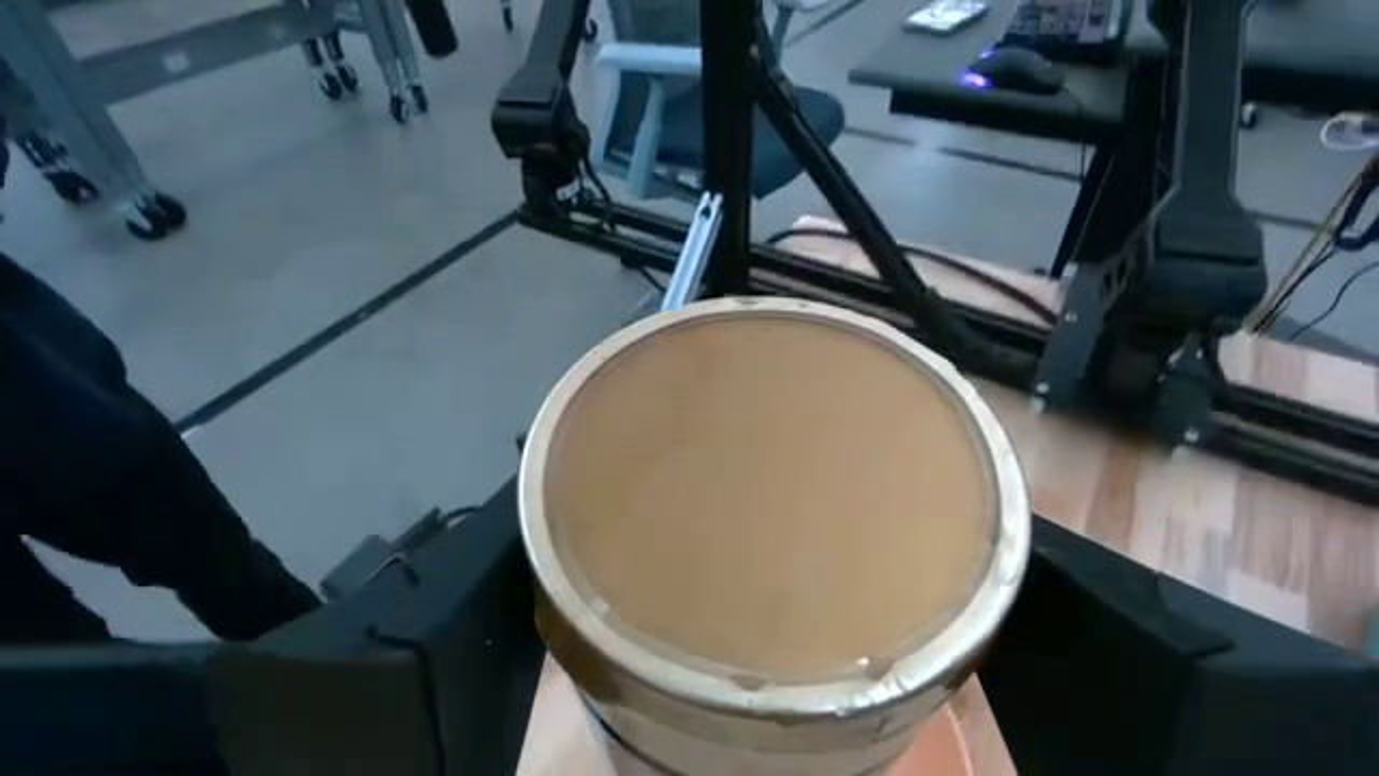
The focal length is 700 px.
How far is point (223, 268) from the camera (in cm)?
235.0
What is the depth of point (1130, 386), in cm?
54.0
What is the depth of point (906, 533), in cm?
8.0
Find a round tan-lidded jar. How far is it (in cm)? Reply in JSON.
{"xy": [772, 492], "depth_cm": 8.5}
